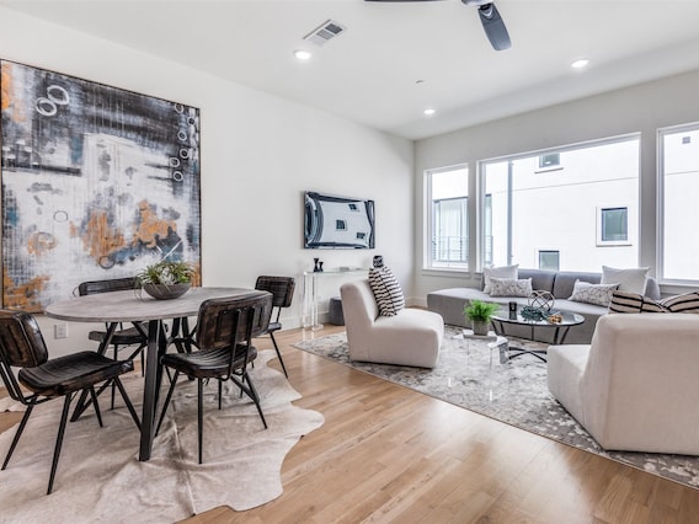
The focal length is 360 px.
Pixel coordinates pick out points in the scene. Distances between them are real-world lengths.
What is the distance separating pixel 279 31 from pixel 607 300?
441cm

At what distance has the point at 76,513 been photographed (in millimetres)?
1529

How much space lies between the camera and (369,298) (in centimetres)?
342

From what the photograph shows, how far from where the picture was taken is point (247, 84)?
4.28 meters

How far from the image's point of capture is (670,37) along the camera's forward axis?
315cm

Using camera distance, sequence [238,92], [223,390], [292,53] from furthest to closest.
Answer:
[238,92], [292,53], [223,390]

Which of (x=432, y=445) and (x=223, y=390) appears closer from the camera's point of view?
(x=432, y=445)

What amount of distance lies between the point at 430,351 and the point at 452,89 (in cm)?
317

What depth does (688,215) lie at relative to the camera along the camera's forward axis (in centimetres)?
393

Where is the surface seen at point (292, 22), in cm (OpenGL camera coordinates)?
(-48, 201, -303)

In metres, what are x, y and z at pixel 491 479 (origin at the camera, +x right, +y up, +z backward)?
(0.69, -1.04, -1.69)

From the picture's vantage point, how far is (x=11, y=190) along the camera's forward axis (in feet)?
9.60

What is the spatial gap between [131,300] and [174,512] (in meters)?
1.34

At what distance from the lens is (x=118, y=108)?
3423 mm

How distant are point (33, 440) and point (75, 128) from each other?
2.50 meters

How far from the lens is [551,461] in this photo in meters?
1.81

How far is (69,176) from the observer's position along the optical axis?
318 cm

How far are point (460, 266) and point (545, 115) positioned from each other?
2.56m

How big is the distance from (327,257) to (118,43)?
3258 millimetres

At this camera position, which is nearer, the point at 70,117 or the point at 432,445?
the point at 432,445

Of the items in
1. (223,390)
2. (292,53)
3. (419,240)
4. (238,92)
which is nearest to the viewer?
(223,390)

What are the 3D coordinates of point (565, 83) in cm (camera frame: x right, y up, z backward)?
(254, 210, -411)

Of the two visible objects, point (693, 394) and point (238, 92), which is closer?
point (693, 394)
